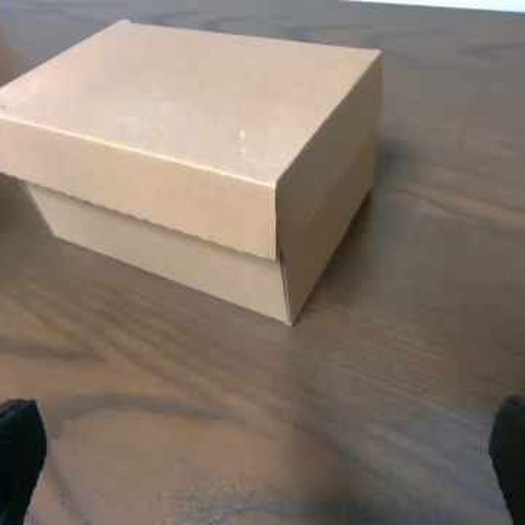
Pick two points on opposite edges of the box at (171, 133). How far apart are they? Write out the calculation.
Actual size ≈ 16.1 cm
Edges: (155, 273), (183, 30)
Size in the image = √((183 − 155)² + (273 − 30)²) = 245 px
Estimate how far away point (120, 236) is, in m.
0.29
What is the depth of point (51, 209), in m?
0.31
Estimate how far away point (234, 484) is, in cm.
21.3
